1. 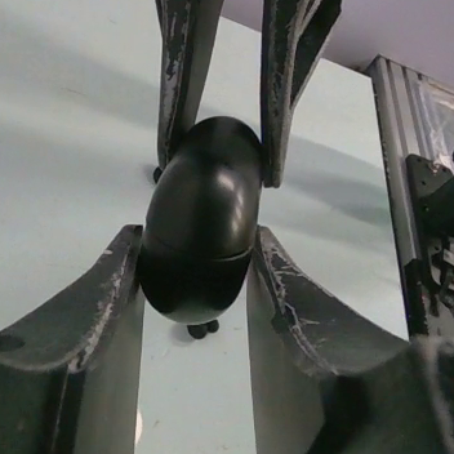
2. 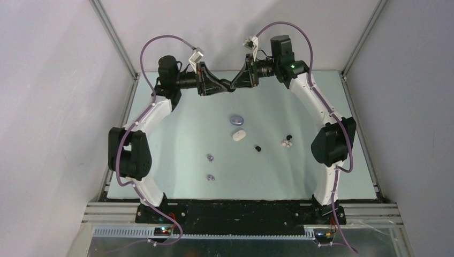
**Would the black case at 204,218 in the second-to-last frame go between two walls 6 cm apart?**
Yes

